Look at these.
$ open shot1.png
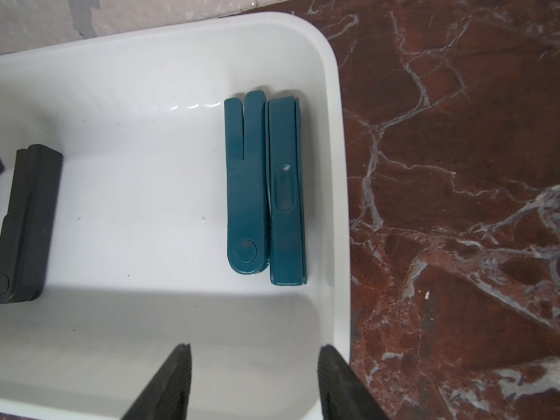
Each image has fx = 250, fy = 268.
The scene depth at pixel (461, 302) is 20.0 centimeters.
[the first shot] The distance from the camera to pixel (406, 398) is 19.0 centimeters.
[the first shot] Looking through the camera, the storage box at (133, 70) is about 20.7 centimeters away.
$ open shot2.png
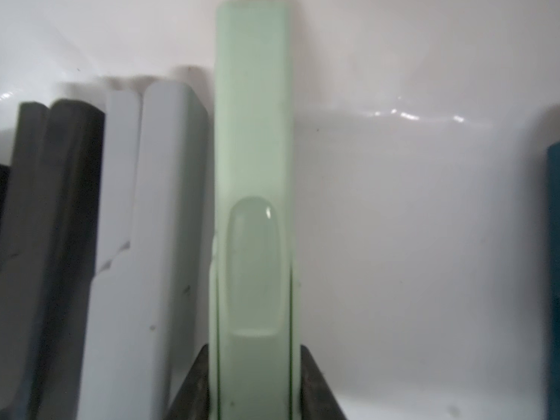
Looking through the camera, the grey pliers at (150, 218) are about 8.5 centimeters away.
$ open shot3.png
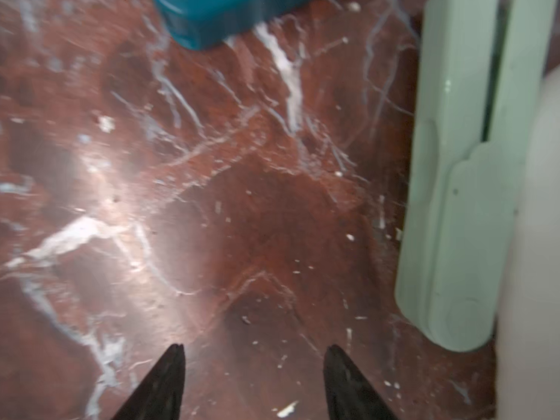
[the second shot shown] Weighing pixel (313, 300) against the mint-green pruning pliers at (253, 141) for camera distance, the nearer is the mint-green pruning pliers at (253, 141).
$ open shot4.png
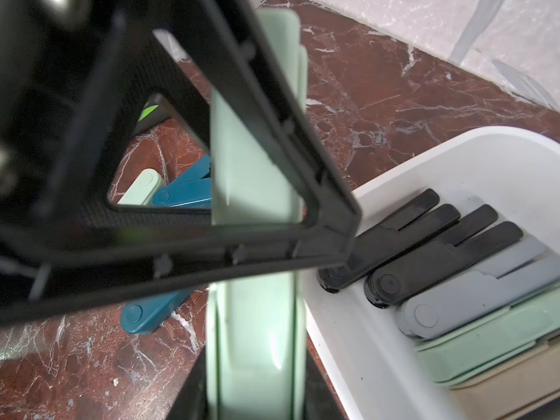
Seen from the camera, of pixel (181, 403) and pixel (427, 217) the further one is pixel (427, 217).
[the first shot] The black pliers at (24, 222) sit 21.0 centimeters from the camera.
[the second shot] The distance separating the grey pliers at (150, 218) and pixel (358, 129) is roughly 8.9 centimeters.
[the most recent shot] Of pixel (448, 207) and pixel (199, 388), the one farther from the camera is pixel (448, 207).
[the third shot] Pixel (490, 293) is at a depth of 12.2 centimeters.
